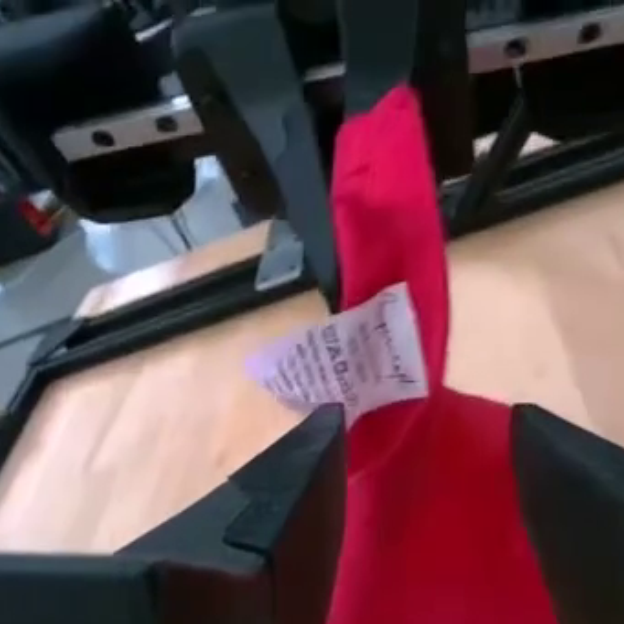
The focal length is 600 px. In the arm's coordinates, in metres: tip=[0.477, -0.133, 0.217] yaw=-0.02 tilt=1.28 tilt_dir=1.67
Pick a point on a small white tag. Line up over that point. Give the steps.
Small white tag: at (350, 363)
Spot straight below the gripper: below the image
Error right in the image ≈ -0.012 m
Error up in the image ≈ 0.013 m
Image right, in the arm's axes = (cos(yaw), sin(yaw)) = (cos(-0.02), sin(-0.02)) = (1.000, -0.020)
Image up, in the arm's axes = (-sin(yaw), cos(yaw)) = (0.020, 1.000)
Move = error right · image right + error up · image up = -0.012 · (1.000, -0.020) + 0.013 · (0.020, 1.000) = (-0.012, 0.013) m
New position = tip + move = (0.477, -0.133) + (-0.012, 0.013) = (0.465, -0.120) m
Length of the move = √((-0.012)² + 0.013²) = 0.018 m
Lined up already (within 0.02 m)? 0.018 < 0.02, so yes
